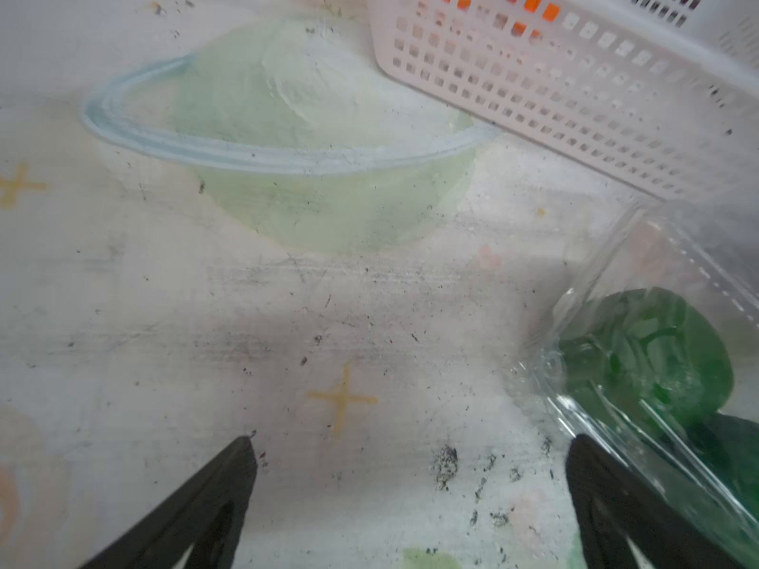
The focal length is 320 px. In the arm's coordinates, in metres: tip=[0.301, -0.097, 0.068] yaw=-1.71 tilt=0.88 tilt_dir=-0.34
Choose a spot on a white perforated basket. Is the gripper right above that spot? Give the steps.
White perforated basket: at (698, 97)
Where the gripper would land: (386, 441)
Gap right in the image ≈ 0.154 m
Gap up in the image ≈ 0.158 m
Image right, in the arm's axes = (cos(yaw), sin(yaw)) = (cos(-1.71), sin(-1.71)) = (-0.139, -0.990)
Image up, in the arm's axes = (-sin(yaw), cos(yaw)) = (0.990, -0.139)
Move = gap right × image right + gap up × image up = 0.154 × (-0.139, -0.990) + 0.158 × (0.990, -0.139) = (0.135, -0.174) m
Target = tip + move = (0.301, -0.097) + (0.135, -0.174) = (0.436, -0.271) m
Distance to move = √(0.135² + (-0.174)²) = 0.220 m
Lined up (within 0.02 m)? 0.220 ≥ 0.02, so no
